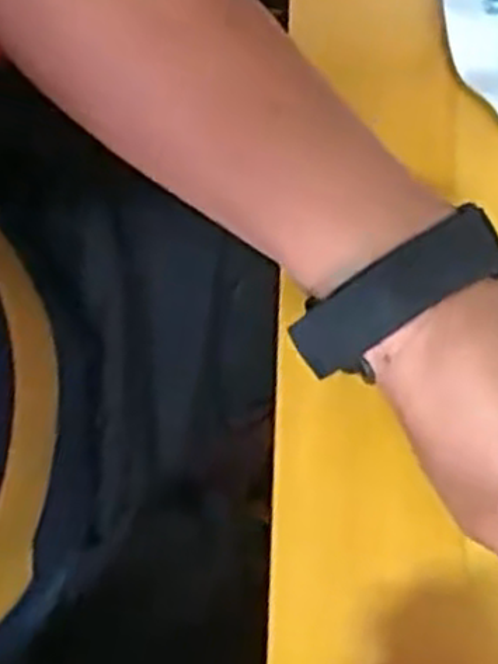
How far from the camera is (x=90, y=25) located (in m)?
0.345

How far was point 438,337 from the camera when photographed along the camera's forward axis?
1.026 feet

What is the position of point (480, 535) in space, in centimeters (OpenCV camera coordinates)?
(7.7, 6.8, 32.8)

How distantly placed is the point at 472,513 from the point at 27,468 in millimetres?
183

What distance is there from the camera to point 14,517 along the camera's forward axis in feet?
1.328

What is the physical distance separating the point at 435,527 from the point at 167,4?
0.683ft

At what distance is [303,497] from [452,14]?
220mm

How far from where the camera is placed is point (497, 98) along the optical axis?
1.380 feet

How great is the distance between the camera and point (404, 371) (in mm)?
320

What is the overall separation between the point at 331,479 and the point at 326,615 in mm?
52

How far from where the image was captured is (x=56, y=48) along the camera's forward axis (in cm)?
36.3

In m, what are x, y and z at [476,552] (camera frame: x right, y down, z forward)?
(0.086, 0.083, 0.371)

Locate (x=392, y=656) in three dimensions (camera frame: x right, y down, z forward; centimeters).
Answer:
(5.3, 12.1, 36.6)

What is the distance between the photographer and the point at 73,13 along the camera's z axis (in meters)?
0.345

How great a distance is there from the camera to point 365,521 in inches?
15.12

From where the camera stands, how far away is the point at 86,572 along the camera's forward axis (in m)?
0.463
